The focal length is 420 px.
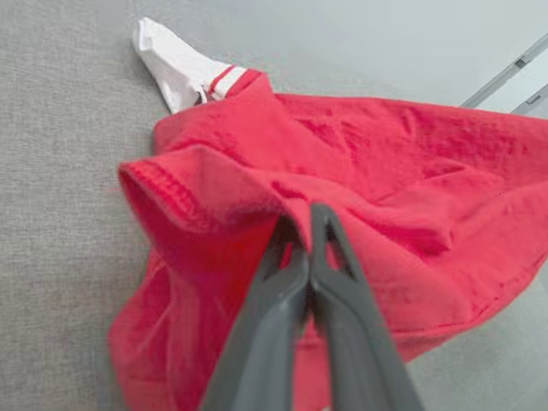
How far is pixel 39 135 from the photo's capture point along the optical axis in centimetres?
23.0

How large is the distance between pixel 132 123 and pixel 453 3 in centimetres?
92.9

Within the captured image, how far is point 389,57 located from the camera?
3.370 ft

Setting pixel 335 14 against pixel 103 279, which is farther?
pixel 335 14

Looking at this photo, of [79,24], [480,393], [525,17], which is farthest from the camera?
[525,17]

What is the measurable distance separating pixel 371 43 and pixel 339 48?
0.291 ft

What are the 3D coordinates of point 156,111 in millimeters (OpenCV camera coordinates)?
(-81, -65, 290)

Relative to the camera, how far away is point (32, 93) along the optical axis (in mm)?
241

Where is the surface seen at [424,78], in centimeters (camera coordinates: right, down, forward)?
(43.1, -36.5, 115.0)

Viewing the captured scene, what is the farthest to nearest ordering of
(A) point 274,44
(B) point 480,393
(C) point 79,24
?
(A) point 274,44
(B) point 480,393
(C) point 79,24

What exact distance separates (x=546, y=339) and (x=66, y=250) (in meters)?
0.51

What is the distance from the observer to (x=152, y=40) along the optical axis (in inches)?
11.43

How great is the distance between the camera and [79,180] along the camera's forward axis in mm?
230

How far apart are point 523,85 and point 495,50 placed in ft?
0.49

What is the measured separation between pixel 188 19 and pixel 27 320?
30.9 cm

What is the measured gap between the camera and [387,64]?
1.05m

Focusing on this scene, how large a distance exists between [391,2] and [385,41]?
11.9 centimetres

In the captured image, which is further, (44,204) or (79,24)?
(79,24)

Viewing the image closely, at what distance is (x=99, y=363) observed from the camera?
0.20m

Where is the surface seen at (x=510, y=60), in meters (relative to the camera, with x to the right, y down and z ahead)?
(0.724, -0.440, 1.185)

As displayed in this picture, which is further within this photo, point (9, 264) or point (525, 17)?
point (525, 17)

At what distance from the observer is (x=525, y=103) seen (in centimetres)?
115.8

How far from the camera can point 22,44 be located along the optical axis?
0.841 feet
